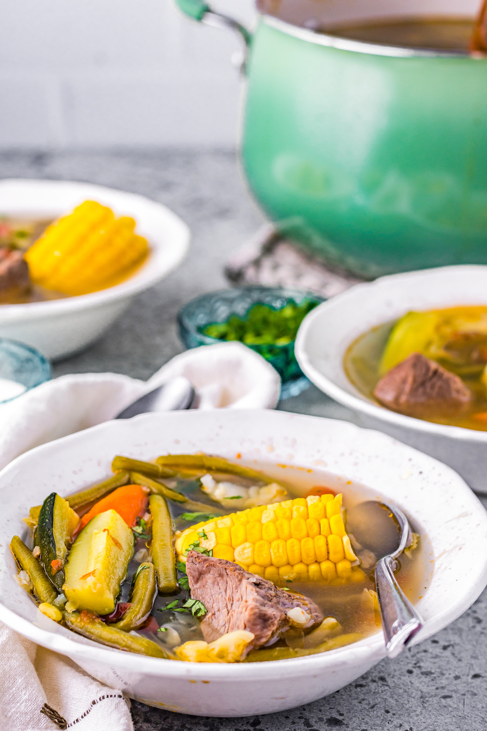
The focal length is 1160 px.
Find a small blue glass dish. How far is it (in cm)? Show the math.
Pixel: (240, 308)
Endpoints: (190, 300), (309, 382)
Size in pixels = sqrt((309 - 190)^2 + (382 - 300)^2) = 145 px
Real size: about 9.8 cm
Depth = focal length * real size / size in pixels = 1160 * 9.8 / 145 = 78.4 cm
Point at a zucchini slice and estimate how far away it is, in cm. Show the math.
Pixel: (98, 563)
Endpoints: (85, 608), (115, 511)
Size in pixels = sqrt((115 - 85)^2 + (608 - 511)^2) = 102 px
Real size: about 4.5 cm
Depth = focal length * real size / size in pixels = 1160 * 4.5 / 102 = 51.2 cm
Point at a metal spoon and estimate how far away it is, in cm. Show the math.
Pixel: (389, 547)
Endpoints: (371, 500), (404, 647)
Size in pixels = sqrt((404 - 371)^2 + (647 - 500)^2) = 151 px
Real size: about 7.0 cm
Depth = focal length * real size / size in pixels = 1160 * 7.0 / 151 = 53.8 cm
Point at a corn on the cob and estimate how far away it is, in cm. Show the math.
Pixel: (282, 540)
Endpoints: (177, 534), (350, 544)
Size in pixels = sqrt((350 - 177)^2 + (544 - 534)^2) = 173 px
Real size: about 7.9 cm
Depth = focal length * real size / size in pixels = 1160 * 7.9 / 173 = 53.0 cm
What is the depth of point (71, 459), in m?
0.571
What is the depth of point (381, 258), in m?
0.824
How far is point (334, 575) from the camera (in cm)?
52.6
